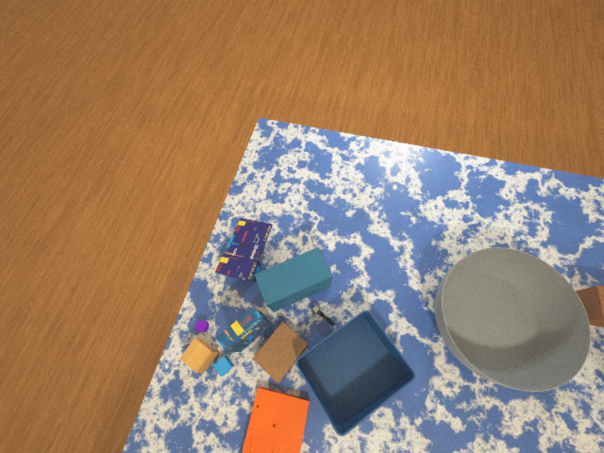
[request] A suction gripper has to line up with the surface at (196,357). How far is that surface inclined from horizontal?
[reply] 0°
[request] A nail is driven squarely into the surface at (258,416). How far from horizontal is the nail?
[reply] 90°
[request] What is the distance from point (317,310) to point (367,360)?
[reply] 12.0 centimeters
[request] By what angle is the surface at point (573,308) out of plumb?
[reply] 3°
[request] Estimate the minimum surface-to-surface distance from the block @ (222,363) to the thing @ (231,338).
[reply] 2.3 centimeters
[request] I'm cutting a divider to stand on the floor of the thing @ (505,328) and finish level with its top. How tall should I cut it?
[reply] 8.1 centimeters
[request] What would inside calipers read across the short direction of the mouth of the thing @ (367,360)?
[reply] 11.8 centimeters
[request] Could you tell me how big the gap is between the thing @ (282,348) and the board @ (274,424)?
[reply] 1.4 centimeters
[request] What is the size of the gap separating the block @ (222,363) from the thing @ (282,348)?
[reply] 3.8 centimeters
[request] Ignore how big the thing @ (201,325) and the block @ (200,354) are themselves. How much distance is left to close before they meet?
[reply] 1.2 centimeters
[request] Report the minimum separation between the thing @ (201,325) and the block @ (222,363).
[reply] 5.9 centimeters
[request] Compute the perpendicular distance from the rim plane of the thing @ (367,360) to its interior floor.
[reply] 6.5 centimeters
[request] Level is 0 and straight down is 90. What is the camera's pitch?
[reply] 67°
